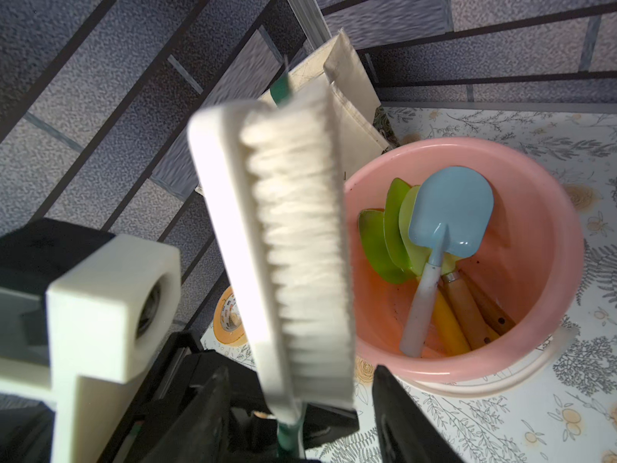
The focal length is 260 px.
**Hit the blue hand trowel at (449,216) sideways toward the nearest side edge of the frame. Which way is that, left or right?
[a] left
[b] right**
[b] right

**Is a small leftward camera yaw a good way to centre the salmon-pink bucket at (573,241)?
[a] yes
[b] no**
[b] no

